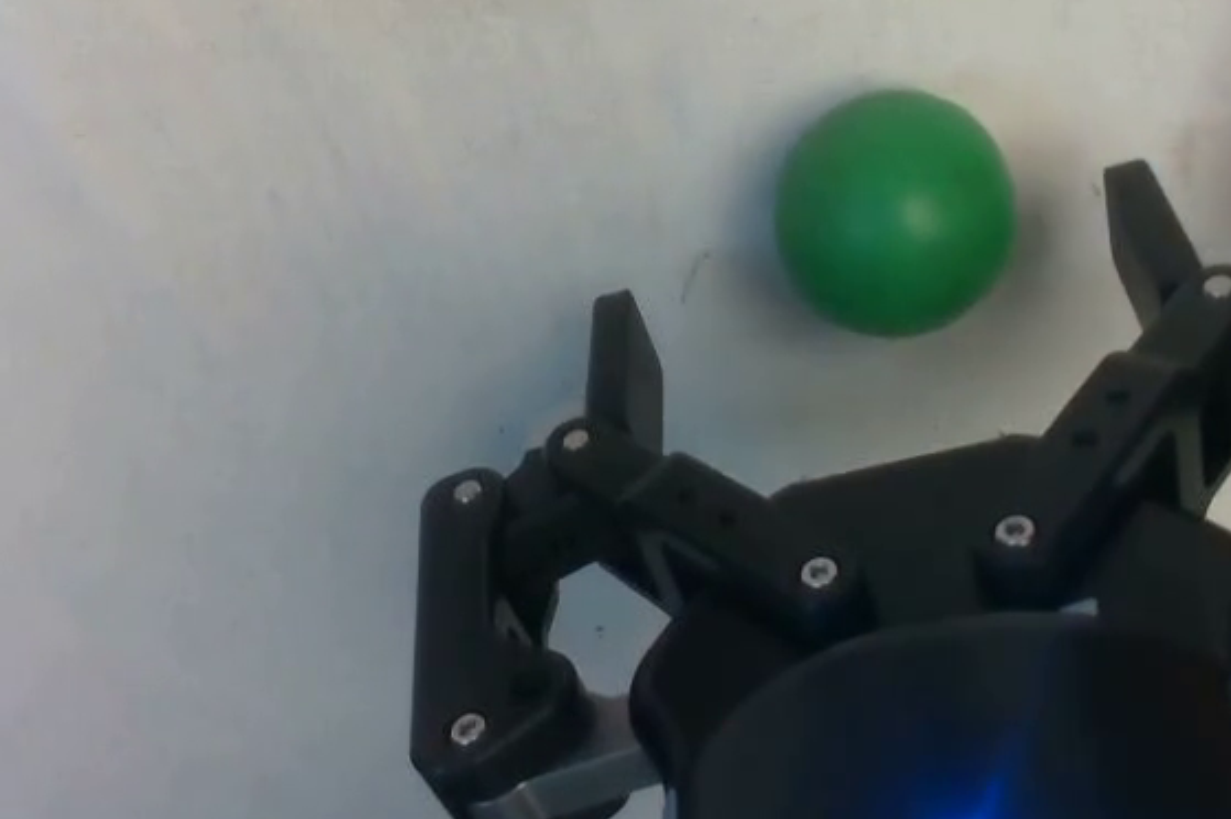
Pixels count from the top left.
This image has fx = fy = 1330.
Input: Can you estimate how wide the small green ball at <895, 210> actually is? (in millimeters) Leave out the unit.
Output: 43
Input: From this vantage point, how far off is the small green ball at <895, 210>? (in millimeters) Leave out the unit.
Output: 228
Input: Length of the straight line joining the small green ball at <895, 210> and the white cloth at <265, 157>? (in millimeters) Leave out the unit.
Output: 121
